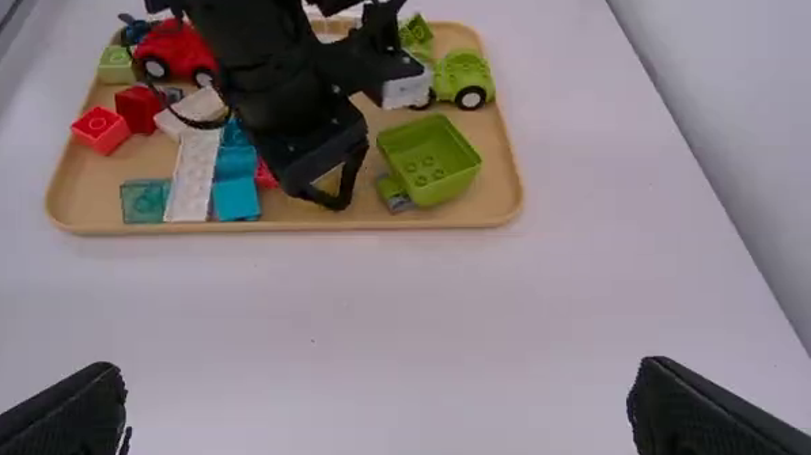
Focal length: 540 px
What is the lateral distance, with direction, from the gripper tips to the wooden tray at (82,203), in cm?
left: 23.8 cm
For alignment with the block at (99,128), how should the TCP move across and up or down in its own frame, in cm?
left: 23.4 cm; down: 6.9 cm
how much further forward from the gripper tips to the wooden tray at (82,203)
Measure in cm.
30.5 cm
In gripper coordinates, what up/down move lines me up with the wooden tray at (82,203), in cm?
down: 11.7 cm
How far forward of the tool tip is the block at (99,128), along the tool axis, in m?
0.349 m
